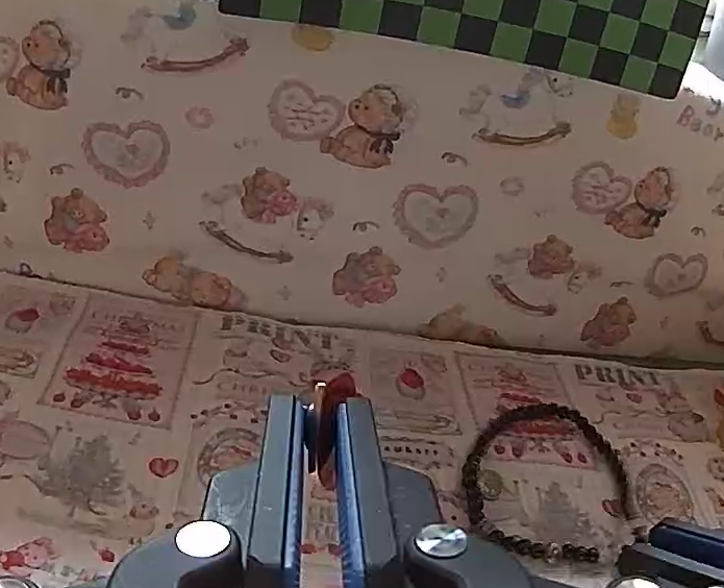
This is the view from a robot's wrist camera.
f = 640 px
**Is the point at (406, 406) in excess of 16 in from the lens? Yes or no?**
No

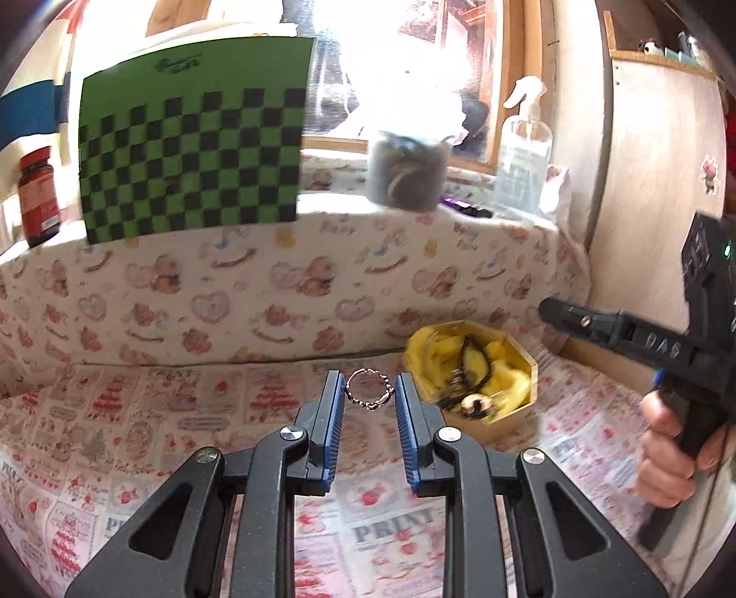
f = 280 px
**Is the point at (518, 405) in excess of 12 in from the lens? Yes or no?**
No

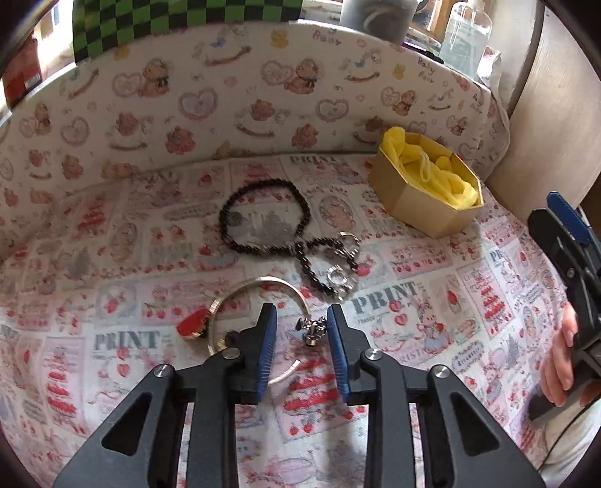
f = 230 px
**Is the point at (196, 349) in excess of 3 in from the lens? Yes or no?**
Yes

